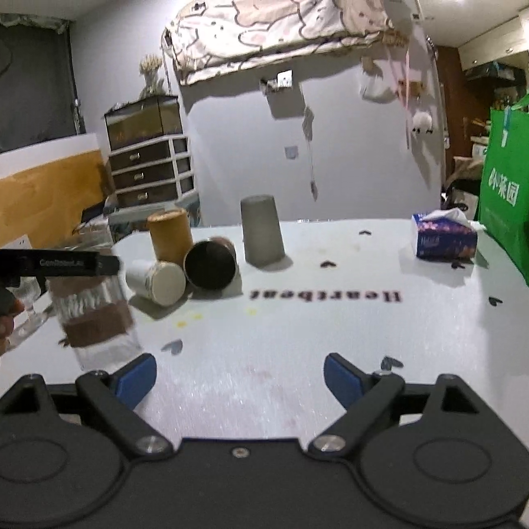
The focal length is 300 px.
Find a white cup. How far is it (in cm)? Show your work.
Pixel: (160, 281)
Edge pixels: (153, 301), (157, 261)
Size in the image = sqrt((157 - 153)**2 + (301 - 261)**2) = 40 px
Real size ~ 6.0 cm
Depth = focal length * real size / size in the image = 300 * 6.0 / 40 = 45.0 cm
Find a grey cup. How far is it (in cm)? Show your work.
Pixel: (262, 232)
Edge pixels: (243, 233), (280, 227)
Size in the image = sqrt((280 - 243)**2 + (233 - 227)**2) = 37 px
Real size ~ 6.6 cm
Depth = focal length * real size / size in the image = 300 * 6.6 / 37 = 53.5 cm
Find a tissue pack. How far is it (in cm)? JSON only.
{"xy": [438, 237], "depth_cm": 43.4}
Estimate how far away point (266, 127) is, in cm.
118.5
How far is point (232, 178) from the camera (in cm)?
134.4
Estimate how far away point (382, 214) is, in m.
1.21
